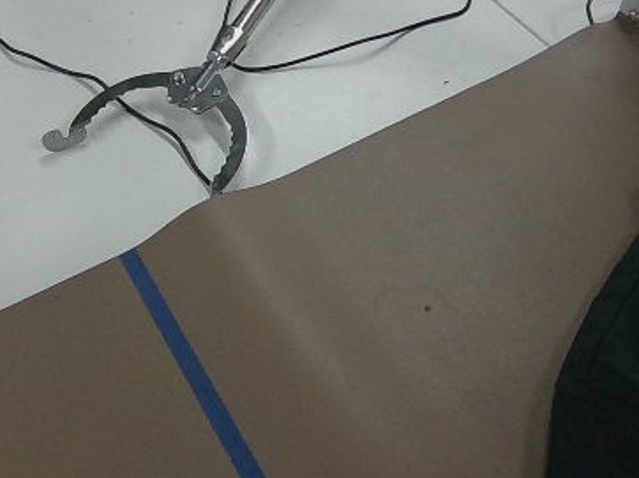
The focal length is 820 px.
**camera distance: the point at [225, 388] less than the point at [525, 9]?**
yes

